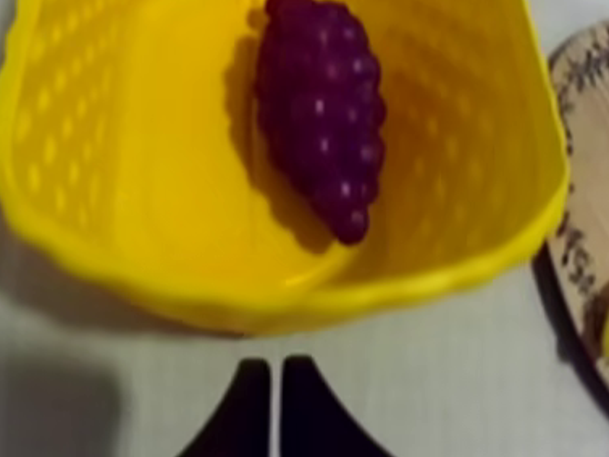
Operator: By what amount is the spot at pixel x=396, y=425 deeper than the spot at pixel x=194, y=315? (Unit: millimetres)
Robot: 99 mm
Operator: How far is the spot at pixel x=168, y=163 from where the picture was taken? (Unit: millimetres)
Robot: 296 mm
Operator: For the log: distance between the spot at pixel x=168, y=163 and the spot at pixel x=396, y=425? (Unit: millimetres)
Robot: 164 mm
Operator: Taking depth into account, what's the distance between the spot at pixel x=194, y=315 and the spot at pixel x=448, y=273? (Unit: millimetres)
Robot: 75 mm
